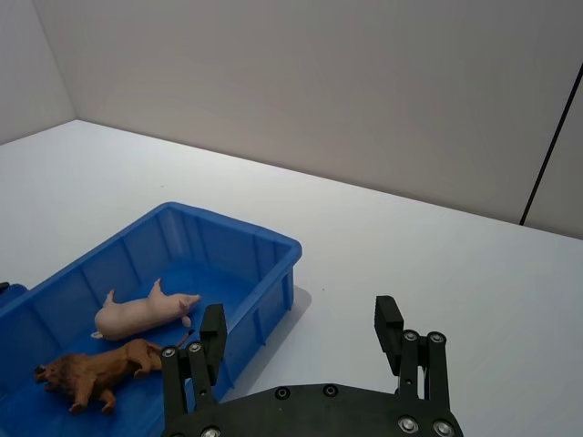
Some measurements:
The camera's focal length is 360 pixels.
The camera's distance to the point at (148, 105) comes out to 721 mm.
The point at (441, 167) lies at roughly 475 mm from the camera.
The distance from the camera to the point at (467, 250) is 417 mm.
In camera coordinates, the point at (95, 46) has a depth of 713 mm.
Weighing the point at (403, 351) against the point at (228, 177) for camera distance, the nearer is the point at (403, 351).
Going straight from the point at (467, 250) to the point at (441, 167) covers 121 mm.
